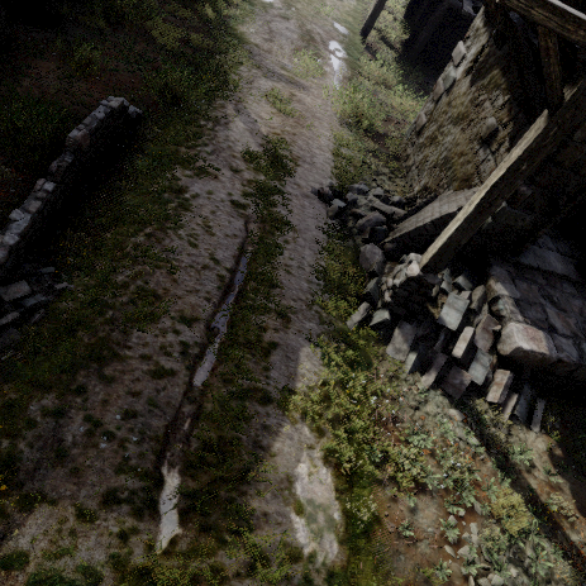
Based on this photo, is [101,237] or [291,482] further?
[101,237]

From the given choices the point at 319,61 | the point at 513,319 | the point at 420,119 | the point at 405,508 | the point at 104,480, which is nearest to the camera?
the point at 104,480

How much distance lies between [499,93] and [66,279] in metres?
8.90

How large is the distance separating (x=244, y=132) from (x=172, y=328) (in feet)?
20.5

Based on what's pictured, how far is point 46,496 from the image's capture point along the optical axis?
3.77m

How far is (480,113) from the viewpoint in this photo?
30.5 feet

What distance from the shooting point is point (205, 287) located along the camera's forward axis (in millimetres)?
6429

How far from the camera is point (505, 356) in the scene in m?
7.09

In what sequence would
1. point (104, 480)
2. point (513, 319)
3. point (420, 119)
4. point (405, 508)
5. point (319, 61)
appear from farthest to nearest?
point (319, 61), point (420, 119), point (513, 319), point (405, 508), point (104, 480)

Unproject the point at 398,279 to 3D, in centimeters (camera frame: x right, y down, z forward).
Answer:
(186, -21, 724)

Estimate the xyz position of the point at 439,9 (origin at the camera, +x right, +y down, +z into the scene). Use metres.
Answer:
(6.07, -11.59, 18.16)

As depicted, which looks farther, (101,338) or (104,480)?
(101,338)

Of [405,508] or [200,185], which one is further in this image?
[200,185]

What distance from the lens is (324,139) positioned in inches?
450

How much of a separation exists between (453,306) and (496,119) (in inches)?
161

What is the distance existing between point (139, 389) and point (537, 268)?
8004mm

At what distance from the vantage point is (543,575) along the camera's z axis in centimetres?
504

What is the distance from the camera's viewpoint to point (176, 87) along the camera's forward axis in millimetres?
10100

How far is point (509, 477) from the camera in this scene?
19.8ft

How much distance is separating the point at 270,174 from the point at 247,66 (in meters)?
5.42

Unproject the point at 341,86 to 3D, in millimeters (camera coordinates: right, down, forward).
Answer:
(1630, -6924, 14619)

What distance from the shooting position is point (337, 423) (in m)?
5.56

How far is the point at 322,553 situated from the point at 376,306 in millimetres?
4369
